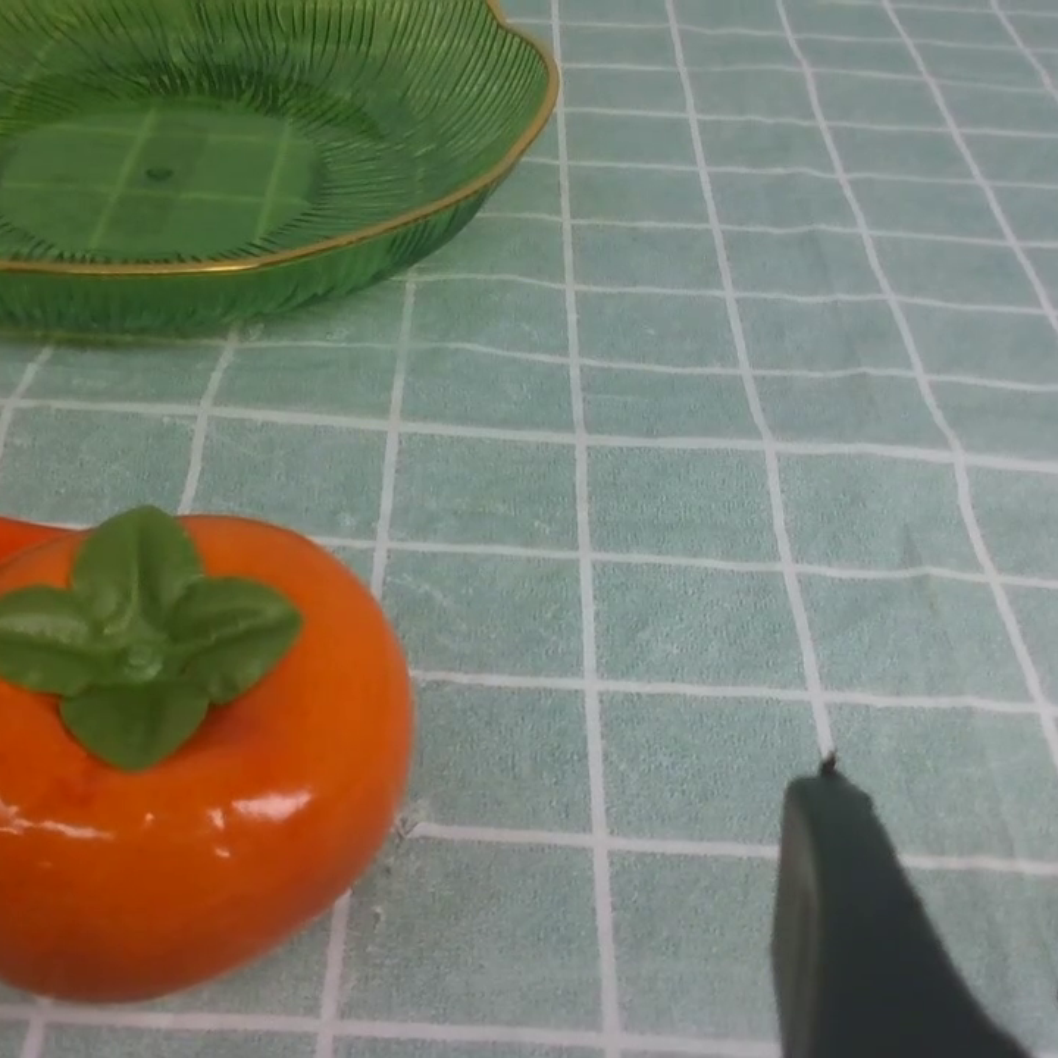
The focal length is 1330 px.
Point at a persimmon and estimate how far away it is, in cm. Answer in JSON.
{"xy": [131, 761], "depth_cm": 19.4}
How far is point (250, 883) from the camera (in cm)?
19.8
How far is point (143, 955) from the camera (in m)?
0.196
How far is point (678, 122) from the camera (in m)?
0.481
